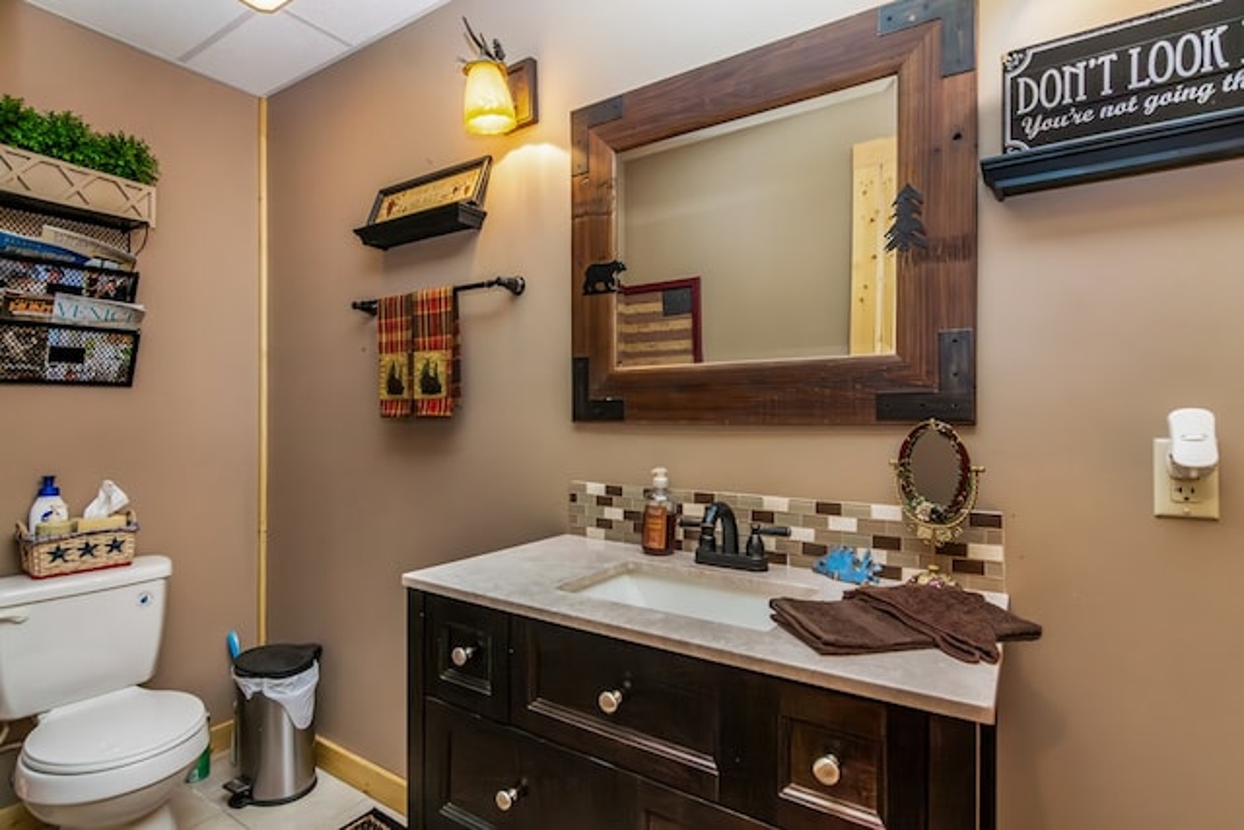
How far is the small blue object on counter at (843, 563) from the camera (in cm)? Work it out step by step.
Edges: (815, 562), (881, 571)
Real size ~ 13.2 cm
Apparent size = sqrt((881 - 815)**2 + (571 - 562)**2) = 67 px
Focal length ~ 630 px
Depth = focal length * real size / apparent size = 630 * 13.2 / 67 = 124.1 cm
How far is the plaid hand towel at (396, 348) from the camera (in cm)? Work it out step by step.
Edges: (393, 295), (393, 417)
Real size ~ 38.4 cm
Apparent size = 417 - 295 = 122 px
Depth = focal length * real size / apparent size = 630 * 38.4 / 122 = 198.3 cm
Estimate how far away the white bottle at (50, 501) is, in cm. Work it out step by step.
Edges: (53, 475), (31, 535)
Real size ~ 19.8 cm
Apparent size = sqrt((53 - 31)**2 + (535 - 475)**2) = 64 px
Depth = focal length * real size / apparent size = 630 * 19.8 / 64 = 194.9 cm
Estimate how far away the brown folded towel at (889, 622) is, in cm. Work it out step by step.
Edges: (771, 612), (1043, 629)
Real size ~ 40.1 cm
Apparent size = sqrt((1043 - 771)**2 + (629 - 612)**2) = 273 px
Depth = focal length * real size / apparent size = 630 * 40.1 / 273 = 92.5 cm
